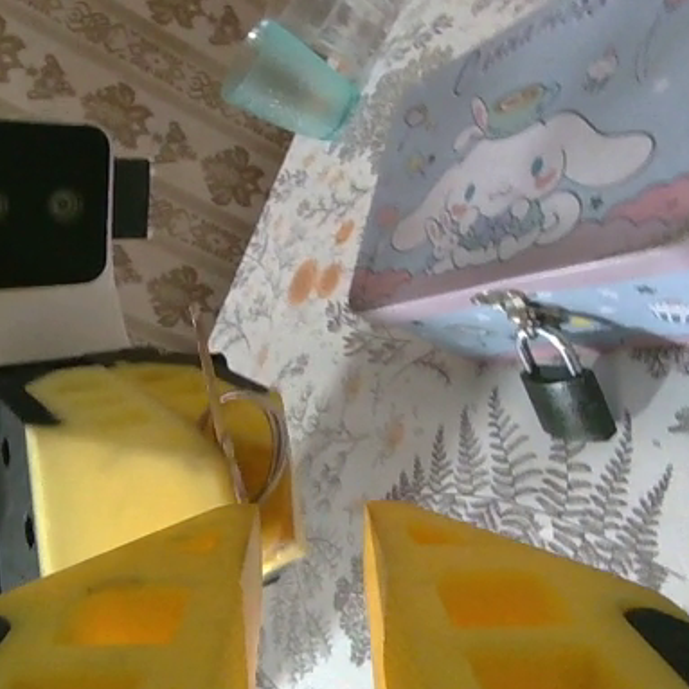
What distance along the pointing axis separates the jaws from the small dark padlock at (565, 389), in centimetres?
15.1cm
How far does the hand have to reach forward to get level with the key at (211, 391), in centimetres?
4.4cm
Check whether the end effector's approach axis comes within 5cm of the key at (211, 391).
Yes
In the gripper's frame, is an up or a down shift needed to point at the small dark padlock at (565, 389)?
Down
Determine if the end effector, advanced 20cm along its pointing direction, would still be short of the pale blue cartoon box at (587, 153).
No
